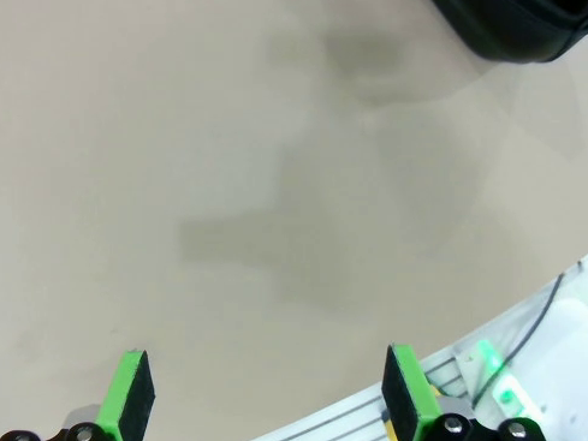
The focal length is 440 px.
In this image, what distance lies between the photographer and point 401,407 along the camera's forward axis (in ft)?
0.366

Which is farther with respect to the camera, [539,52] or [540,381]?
[540,381]

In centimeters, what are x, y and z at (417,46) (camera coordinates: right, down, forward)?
(7.9, -10.9, 25.2)

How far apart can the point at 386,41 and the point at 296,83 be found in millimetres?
63

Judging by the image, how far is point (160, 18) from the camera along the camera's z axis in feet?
0.771

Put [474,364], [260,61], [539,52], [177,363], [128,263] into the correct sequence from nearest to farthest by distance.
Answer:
[539,52], [260,61], [128,263], [177,363], [474,364]

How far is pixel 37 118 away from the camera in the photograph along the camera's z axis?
0.241 m

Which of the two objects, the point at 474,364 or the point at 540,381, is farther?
the point at 474,364

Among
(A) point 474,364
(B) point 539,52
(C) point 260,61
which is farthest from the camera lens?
(A) point 474,364

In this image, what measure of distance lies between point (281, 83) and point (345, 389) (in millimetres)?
219

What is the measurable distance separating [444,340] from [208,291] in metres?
0.175

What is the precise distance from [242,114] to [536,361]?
0.407m

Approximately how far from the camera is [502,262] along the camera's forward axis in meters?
0.292

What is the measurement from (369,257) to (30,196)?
0.754 feet

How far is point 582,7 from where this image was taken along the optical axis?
0.545 feet

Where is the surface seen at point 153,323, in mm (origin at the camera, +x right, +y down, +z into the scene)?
(-96, 71, 281)

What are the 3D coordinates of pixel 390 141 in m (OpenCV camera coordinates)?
(0.060, -0.049, 0.265)

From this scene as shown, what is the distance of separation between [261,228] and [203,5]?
143 millimetres

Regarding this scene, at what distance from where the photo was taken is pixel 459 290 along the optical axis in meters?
0.294

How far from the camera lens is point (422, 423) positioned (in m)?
0.096

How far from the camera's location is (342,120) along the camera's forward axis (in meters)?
0.259

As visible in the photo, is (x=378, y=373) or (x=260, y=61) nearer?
(x=260, y=61)

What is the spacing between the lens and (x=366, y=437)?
485mm
